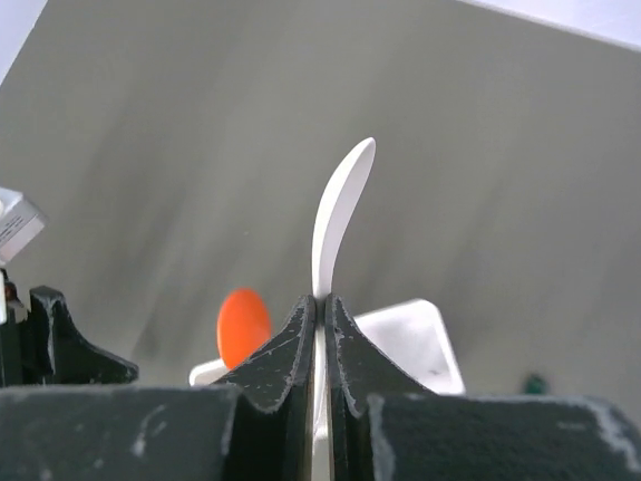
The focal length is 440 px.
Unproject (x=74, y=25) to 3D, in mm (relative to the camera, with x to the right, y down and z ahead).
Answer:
(-277, -242, 496)

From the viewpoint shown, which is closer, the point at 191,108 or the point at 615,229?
the point at 615,229

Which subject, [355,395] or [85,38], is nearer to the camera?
[355,395]

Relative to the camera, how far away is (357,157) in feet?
0.420

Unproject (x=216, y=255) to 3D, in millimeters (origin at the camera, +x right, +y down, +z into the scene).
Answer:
(-91, 13, 386)

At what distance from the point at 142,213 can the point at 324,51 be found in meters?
0.226

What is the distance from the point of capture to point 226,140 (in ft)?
1.325

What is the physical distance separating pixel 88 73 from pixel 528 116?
17.44 inches

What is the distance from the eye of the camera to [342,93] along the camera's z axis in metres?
0.374

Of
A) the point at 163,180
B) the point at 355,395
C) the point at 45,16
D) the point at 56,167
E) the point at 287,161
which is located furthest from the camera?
the point at 45,16

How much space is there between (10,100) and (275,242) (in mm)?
382

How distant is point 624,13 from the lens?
0.292 m

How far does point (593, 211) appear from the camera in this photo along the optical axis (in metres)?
0.297

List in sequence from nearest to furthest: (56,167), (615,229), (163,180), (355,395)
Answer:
(355,395) → (615,229) → (163,180) → (56,167)

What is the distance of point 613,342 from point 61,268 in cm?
48.1

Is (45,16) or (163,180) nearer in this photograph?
(163,180)

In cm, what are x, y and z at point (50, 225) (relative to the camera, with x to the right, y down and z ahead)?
(-27.8, -1.5, 45.4)

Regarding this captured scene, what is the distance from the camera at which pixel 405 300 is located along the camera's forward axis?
12.91 inches

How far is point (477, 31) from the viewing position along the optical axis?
0.345 metres

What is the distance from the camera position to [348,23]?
1.261ft

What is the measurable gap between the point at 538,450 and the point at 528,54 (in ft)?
1.206

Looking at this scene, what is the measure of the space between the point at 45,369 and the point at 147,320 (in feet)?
0.407

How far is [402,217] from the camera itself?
0.339m
